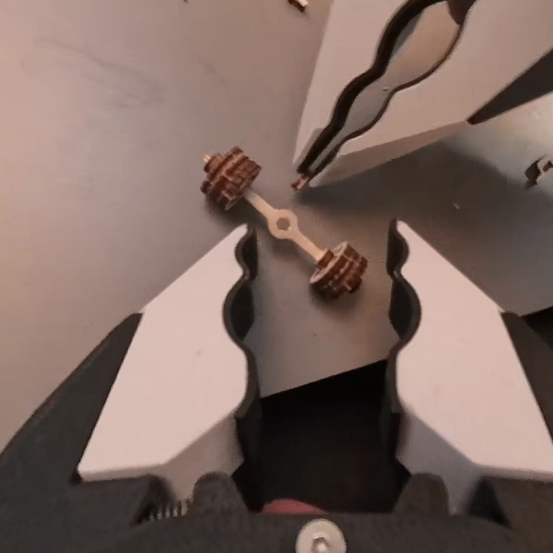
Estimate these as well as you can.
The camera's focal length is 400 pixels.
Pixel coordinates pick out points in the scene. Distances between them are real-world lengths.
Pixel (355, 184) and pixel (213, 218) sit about 2.7 in from each other.
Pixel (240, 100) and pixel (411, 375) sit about 5.6 in from each other.
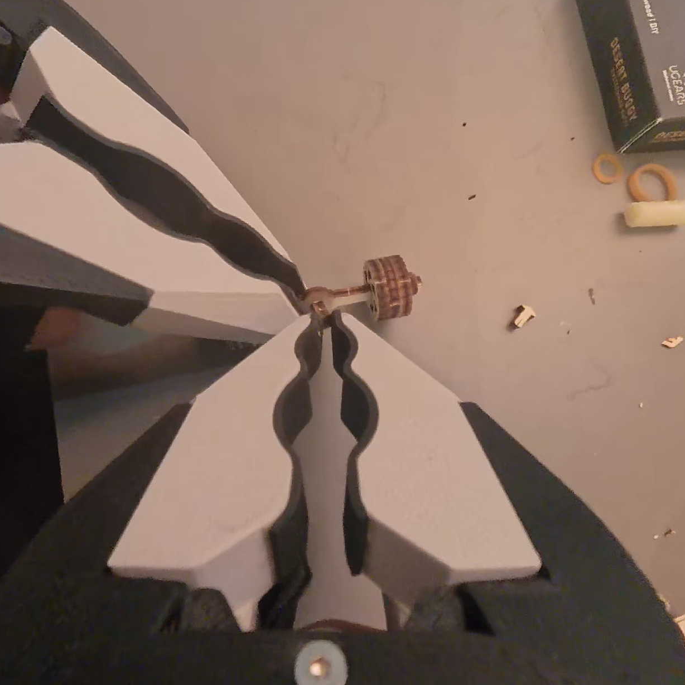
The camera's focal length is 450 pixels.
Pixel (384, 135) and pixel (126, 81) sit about 4.1 in from each other.
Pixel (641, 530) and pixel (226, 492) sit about 6.6 in from each other.
